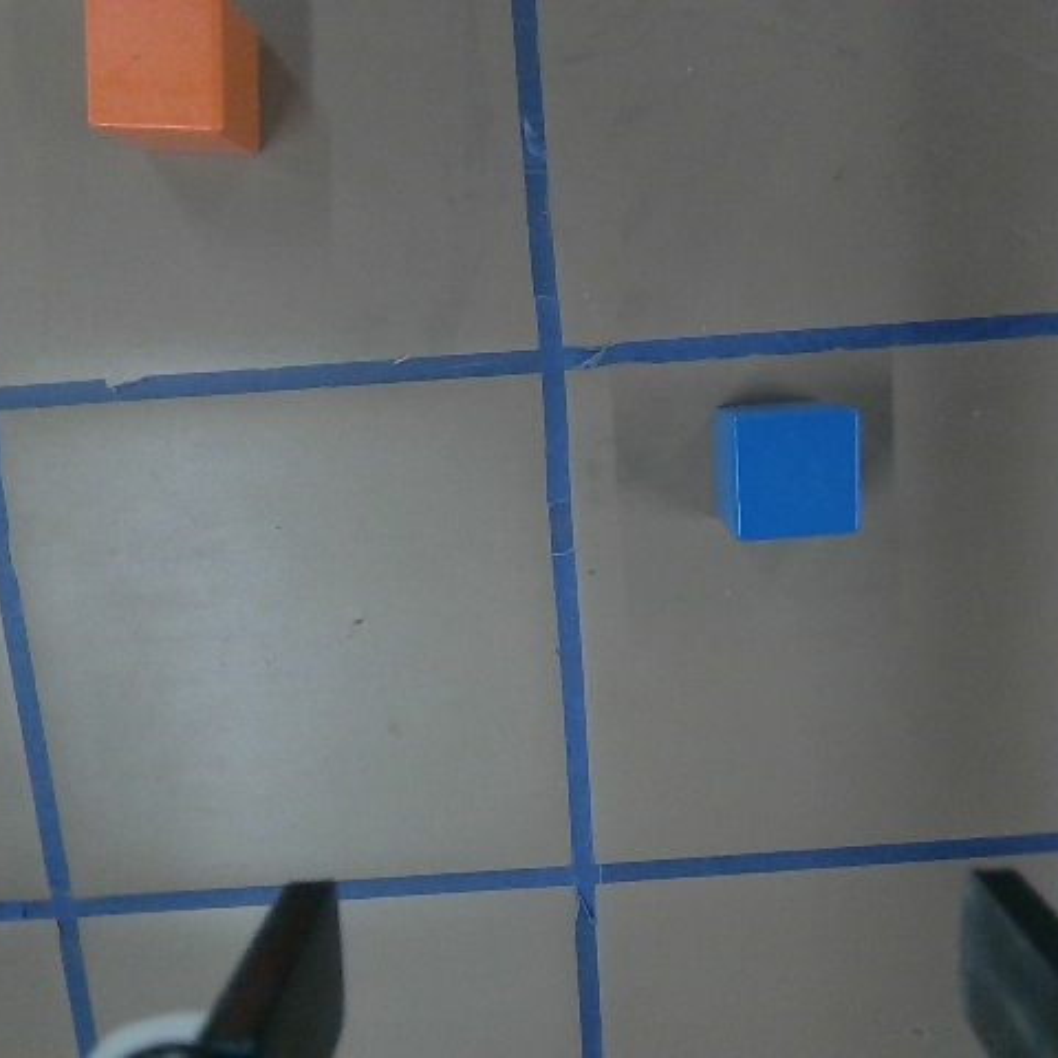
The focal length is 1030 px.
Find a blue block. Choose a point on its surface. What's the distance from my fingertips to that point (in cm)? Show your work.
Where the fingertips would meet: pixel (644, 898), depth ≈ 16.0 cm
Blue block: pixel (787, 457), depth ≈ 39.5 cm
Ahead = object depth − fingertip depth = 39.5 − 16.0 = 23.5 cm
Right of the fingertips ≈ 7.3 cm
Down from the fingertips ≈ -8.5 cm
Straight-line distance = √(ahead² + right² + down²) = √(23.5² + 7.3² + (-8.5)²) = 26.0 cm
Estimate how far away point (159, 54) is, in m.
0.367
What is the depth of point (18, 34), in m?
0.411
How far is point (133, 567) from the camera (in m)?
0.451
